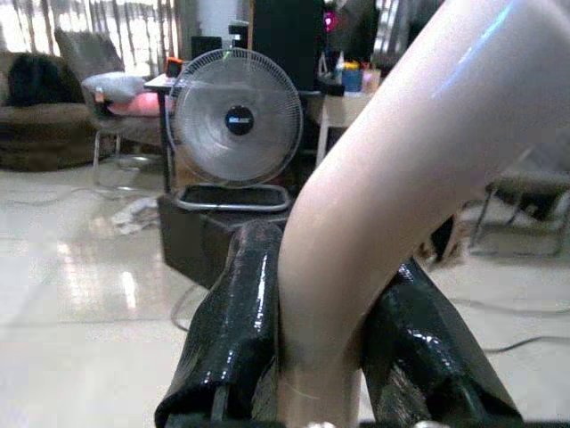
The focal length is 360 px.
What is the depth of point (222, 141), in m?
1.122
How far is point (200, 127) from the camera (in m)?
1.101
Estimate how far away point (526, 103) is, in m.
0.078
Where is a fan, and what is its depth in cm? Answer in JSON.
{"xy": [234, 124], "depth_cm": 110.4}
